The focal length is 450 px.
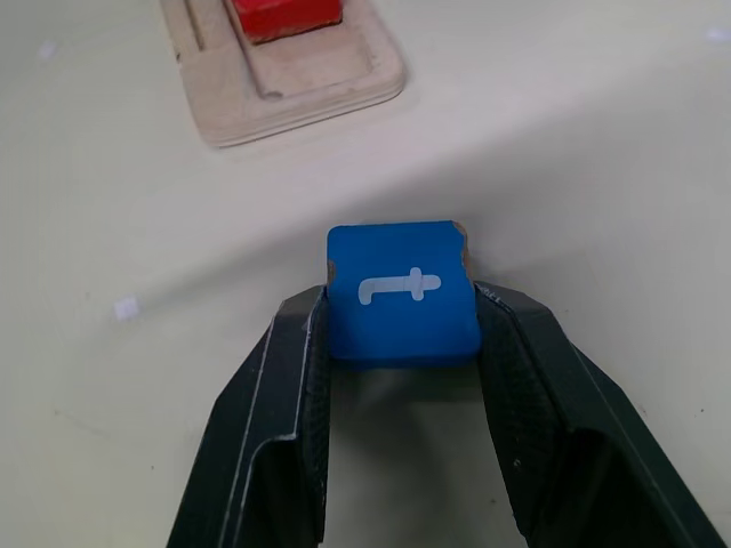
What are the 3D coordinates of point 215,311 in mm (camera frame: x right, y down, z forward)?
(-35, 9, 110)

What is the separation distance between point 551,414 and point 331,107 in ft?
0.344

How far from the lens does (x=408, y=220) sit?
11.8 centimetres

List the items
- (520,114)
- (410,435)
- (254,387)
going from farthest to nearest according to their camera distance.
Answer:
(520,114)
(410,435)
(254,387)

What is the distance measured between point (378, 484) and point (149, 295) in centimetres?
7.1

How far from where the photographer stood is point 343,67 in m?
0.134

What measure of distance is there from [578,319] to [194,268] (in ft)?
0.310

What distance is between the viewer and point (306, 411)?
6.3cm

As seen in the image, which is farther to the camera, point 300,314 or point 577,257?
point 577,257

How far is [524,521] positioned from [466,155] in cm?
9.2

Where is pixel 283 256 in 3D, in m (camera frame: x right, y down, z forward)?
(-0.019, -0.004, 0.115)

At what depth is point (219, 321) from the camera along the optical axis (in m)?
0.109

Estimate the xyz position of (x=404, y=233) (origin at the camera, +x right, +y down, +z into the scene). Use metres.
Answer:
(0.011, -0.009, 0.106)

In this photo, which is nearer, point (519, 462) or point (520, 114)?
point (519, 462)

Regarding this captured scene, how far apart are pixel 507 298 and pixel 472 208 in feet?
0.137

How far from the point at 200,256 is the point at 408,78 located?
8.3cm

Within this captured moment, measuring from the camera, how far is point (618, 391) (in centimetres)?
6.2

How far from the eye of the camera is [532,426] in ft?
0.213

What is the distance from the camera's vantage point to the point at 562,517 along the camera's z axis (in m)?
0.064

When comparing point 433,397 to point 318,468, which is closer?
point 318,468

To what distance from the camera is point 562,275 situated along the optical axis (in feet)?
0.359

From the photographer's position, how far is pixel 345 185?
0.124 m

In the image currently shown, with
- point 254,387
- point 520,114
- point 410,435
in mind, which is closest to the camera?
point 254,387
